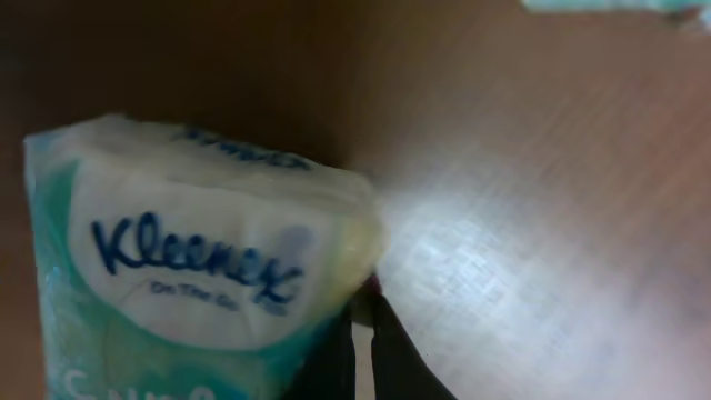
(1) Can you tell how far the point at x=387, y=281 is from the camera?
Solution: Around 0.096 m.
(2) Can you tell if the point at x=533, y=272 is closer to the camera than the point at x=116, y=113? (Y/N)
Solution: N.
(3) what depth is the point at x=609, y=196 at
Solution: Around 0.092 m.
(4) Estimate how far from the lens the point at x=213, y=68 is.
Solution: Around 0.071 m.
(5) Taking depth into account, what's the distance between the point at x=116, y=113 and the point at x=96, y=83?
Solution: Around 0.006 m.
(6) Give me the depth of the point at x=96, y=83.
Solution: Around 0.070 m.
(7) What distance separates the point at x=646, y=108 from the camera?
Solution: Around 0.084 m.
